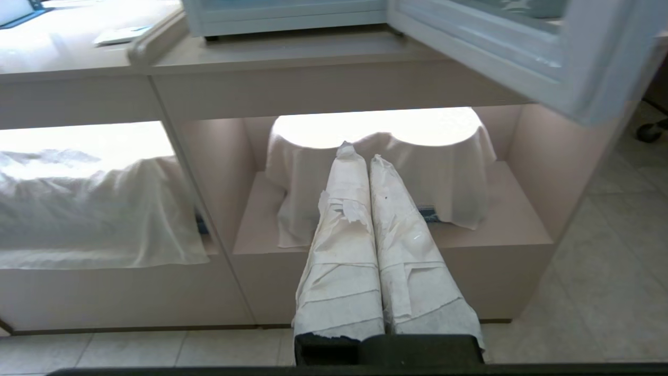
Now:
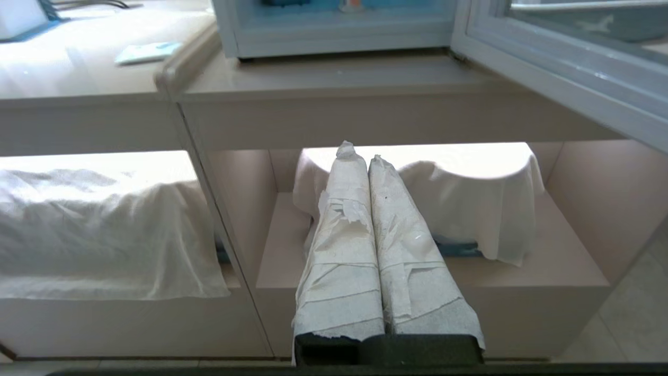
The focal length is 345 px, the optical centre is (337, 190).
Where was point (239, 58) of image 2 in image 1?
[205, 37]
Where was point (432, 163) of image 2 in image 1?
[388, 134]
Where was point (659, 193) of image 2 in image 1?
[586, 155]
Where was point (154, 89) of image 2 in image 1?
[127, 63]
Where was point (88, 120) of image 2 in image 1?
[70, 93]
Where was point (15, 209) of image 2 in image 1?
[7, 186]
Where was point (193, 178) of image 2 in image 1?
[170, 150]
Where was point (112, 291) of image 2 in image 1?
[100, 260]
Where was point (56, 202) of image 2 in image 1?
[45, 179]
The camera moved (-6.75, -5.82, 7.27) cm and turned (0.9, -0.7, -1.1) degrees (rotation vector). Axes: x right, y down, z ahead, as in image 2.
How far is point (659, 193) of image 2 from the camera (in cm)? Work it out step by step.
Same point in image 1: (586, 155)
Lens distortion: small
Corrected for the turn = (586, 155) rotated by (-0.9, 0.7, 1.1) degrees = (593, 165)
Shift in x = 593 − 659 = -66 px
Pixels from centre = 593 − 337 = 256 px
Depth = (focal length × move right − pixels from centre × move ahead) ÷ shift = (345 × (-6.75) − 256 × 7.27) ÷ (-66) = (-2328.75 − 1861.12) ÷ (-66) = -4189.87 ÷ (-66) = 63.5 cm
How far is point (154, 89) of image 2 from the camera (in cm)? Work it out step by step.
Same point in image 1: (127, 63)
Lens distortion: small
Corrected for the turn = (127, 63) rotated by (-0.9, 0.7, 1.1) degrees = (136, 66)
Shift in y = 66 − 89 = -23 px
Pixels from centre = 66 − 190 = -124 px
Depth = (focal length × move down − pixels from centre × move ahead) ÷ shift = (345 × (-5.82) − (-124) × 7.27) ÷ (-23) = (-2007.9 − (-901.48)) ÷ (-23) = -1106.42 ÷ (-23) = 48.1 cm
